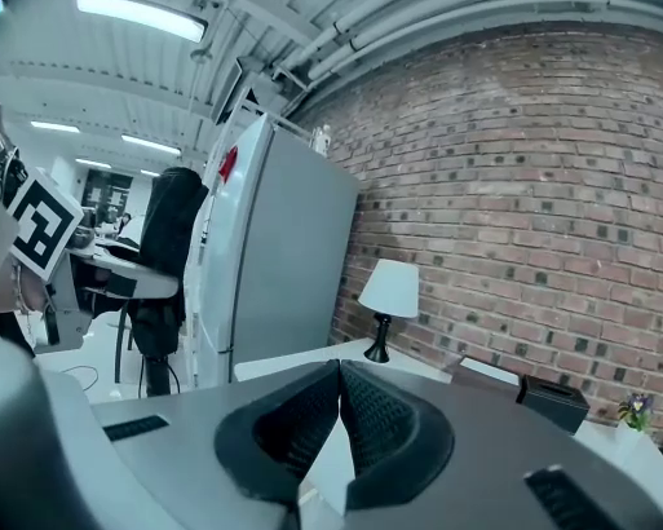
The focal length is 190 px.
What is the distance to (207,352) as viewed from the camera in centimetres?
69.7

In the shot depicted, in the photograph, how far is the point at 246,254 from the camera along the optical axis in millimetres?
616

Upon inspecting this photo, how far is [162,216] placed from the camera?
0.177 metres

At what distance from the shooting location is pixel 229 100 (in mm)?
1630

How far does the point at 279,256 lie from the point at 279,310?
212 millimetres

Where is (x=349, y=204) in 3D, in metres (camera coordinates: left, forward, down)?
(-0.084, 0.896, -0.284)

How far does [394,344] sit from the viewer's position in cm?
75.6

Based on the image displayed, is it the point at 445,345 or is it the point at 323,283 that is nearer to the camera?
the point at 445,345

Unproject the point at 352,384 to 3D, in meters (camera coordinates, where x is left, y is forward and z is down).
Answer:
(-0.010, 0.092, 0.063)

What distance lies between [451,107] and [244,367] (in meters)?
1.253

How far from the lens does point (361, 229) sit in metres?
0.973

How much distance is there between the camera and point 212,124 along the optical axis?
253.2 cm

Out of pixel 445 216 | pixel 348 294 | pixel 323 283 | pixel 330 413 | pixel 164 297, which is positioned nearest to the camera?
pixel 330 413

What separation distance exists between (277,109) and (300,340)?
7.199 ft

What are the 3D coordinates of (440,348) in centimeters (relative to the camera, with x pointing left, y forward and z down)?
(-39.5, 62.0, 30.6)

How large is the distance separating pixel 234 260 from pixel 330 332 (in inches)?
26.17

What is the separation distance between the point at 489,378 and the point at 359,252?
738mm

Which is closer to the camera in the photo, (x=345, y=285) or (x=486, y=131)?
(x=486, y=131)

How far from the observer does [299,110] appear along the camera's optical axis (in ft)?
5.609

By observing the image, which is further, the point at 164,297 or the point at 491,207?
the point at 491,207

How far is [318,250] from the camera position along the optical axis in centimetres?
81.9

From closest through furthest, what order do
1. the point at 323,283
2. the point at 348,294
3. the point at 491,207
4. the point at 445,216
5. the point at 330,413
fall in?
1. the point at 330,413
2. the point at 491,207
3. the point at 445,216
4. the point at 323,283
5. the point at 348,294

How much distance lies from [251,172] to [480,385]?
0.933 metres
